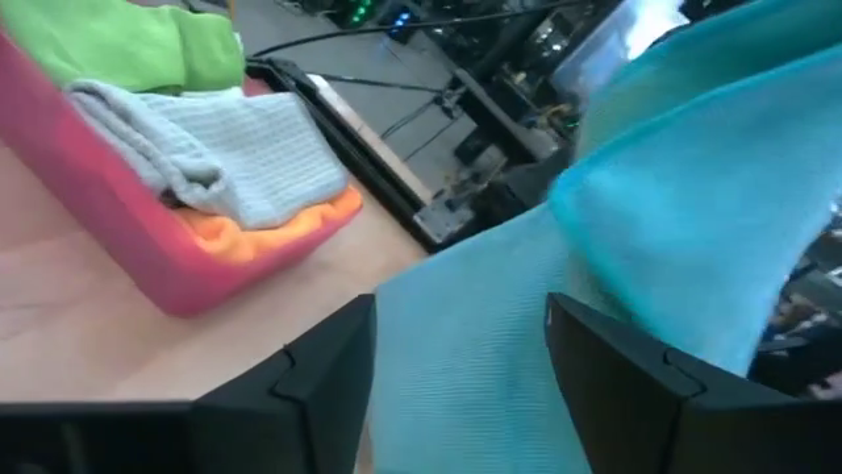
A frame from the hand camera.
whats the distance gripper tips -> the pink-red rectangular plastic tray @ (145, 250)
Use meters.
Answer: About 0.224 m from the pink-red rectangular plastic tray @ (145, 250).
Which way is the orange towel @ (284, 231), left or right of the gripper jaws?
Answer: Left, judging by the image.
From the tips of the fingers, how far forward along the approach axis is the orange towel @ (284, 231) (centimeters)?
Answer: 19.1 cm in the pointing direction.
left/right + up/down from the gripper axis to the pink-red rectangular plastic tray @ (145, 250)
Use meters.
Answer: The alignment correction needed for the pink-red rectangular plastic tray @ (145, 250) in the tool frame is 0.175 m to the left and 0.035 m down.
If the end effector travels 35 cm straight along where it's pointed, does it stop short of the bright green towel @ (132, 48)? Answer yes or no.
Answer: No
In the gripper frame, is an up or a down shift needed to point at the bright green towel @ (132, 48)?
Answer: In the gripper frame, pointing straight at the bright green towel @ (132, 48) requires the gripper to move up.
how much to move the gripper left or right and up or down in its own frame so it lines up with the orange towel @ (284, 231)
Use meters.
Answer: The sideways and vertical offset from the gripper's axis to the orange towel @ (284, 231) is 0.110 m to the left and 0.042 m down.
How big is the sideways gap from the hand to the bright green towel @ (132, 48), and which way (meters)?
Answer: It's 0.226 m to the left.
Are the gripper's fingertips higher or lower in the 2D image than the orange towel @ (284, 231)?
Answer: The gripper's fingertips are lower in the 2D image.
